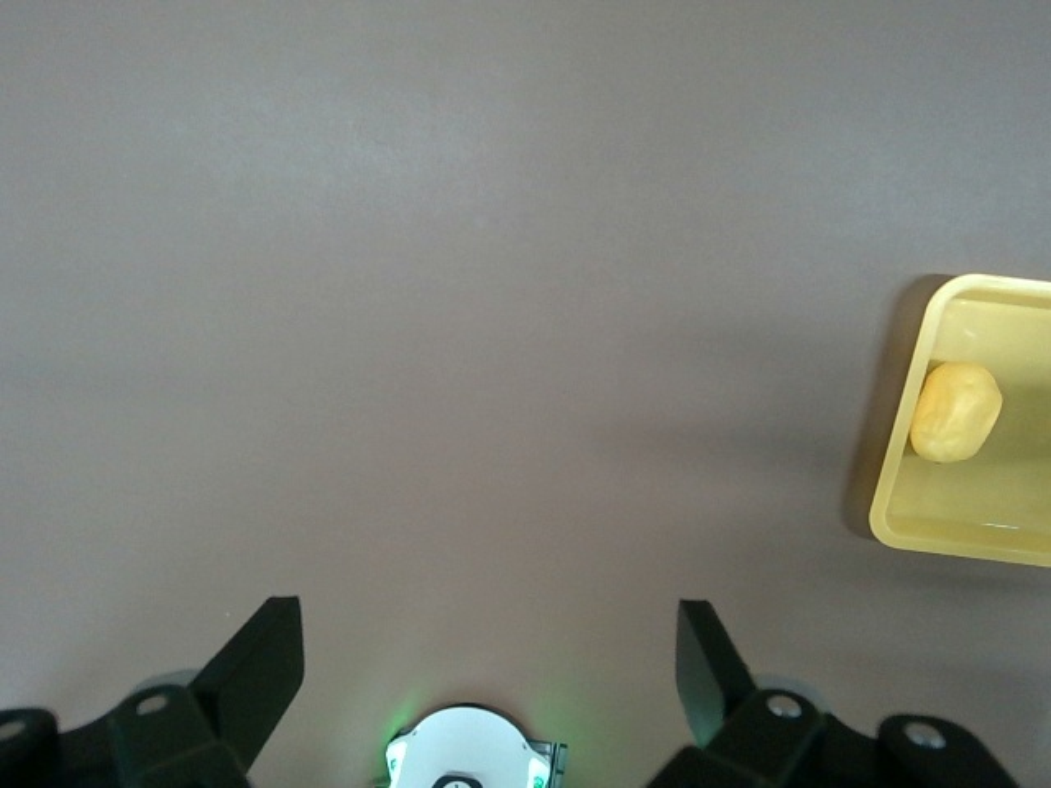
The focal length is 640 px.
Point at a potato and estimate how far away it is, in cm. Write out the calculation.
Location: (961, 401)
Edge pixels: (940, 462), (973, 364)
Span in pixels = sqrt((973 - 940)**2 + (462 - 364)**2) = 103 px
True span ~ 8.9 cm
Depth = focal length * true span / span in pixels = 640 * 8.9 / 103 = 55.3 cm
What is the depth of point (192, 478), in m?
0.659
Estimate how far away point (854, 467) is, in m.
0.603
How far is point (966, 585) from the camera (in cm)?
62.4
